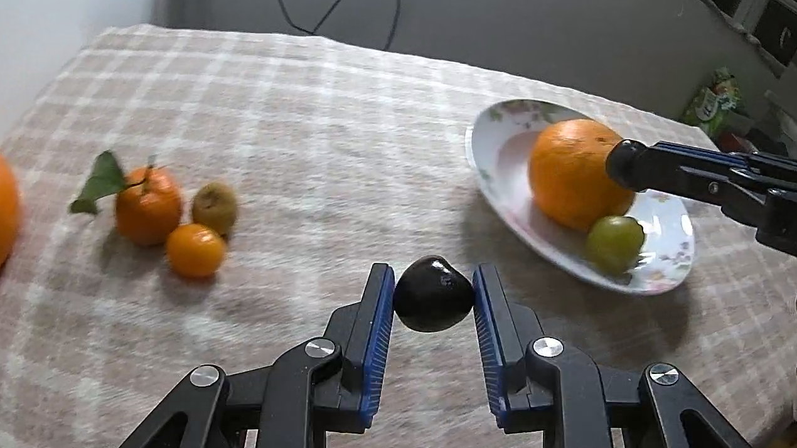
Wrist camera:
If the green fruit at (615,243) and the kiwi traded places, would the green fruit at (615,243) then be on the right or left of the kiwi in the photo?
left
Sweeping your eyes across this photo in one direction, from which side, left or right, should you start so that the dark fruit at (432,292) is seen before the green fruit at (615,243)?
left
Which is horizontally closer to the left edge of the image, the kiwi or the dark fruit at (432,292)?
the kiwi
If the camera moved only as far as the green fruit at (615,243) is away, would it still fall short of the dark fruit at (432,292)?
no
